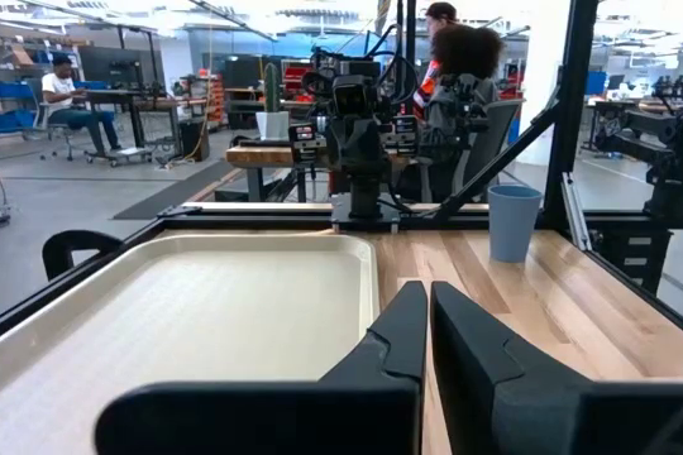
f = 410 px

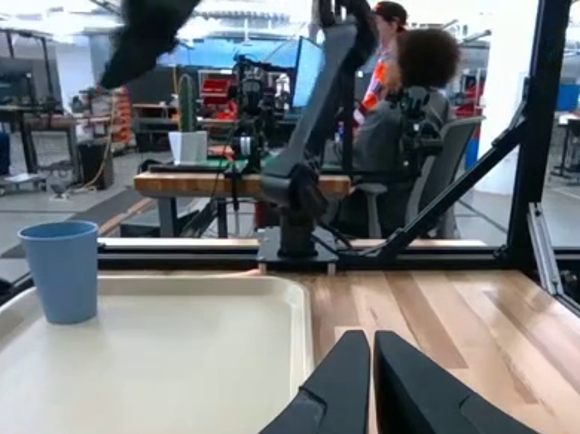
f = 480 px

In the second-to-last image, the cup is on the right.
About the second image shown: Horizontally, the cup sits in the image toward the left.
